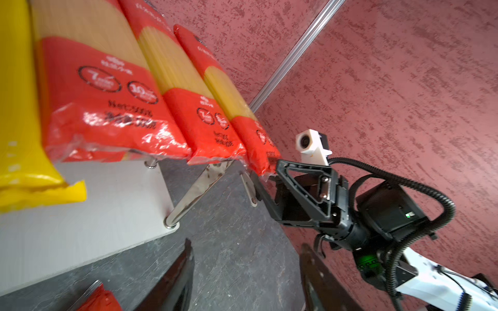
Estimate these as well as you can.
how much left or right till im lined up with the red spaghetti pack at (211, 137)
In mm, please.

It's 32 millimeters to the left.

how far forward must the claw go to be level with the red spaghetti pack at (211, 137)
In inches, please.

Approximately 3.7 inches.

